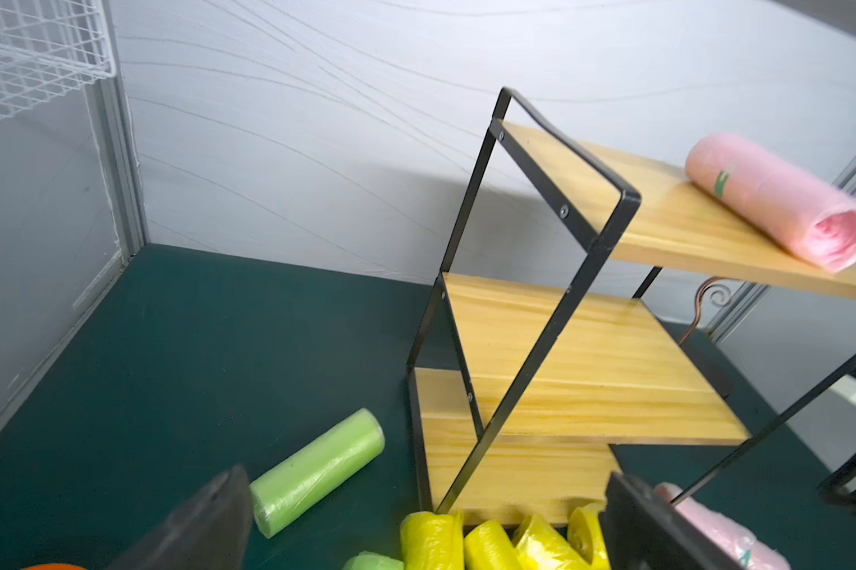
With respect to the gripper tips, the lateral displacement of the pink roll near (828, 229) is 26.6 cm right.
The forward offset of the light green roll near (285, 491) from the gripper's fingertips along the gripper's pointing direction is 16.7 cm.
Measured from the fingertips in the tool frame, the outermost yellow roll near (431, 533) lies 0.3 cm right, 26.1 cm down and 15.0 cm forward.
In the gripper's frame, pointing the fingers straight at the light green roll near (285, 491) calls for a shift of 13.2 cm left and 22.9 cm down.
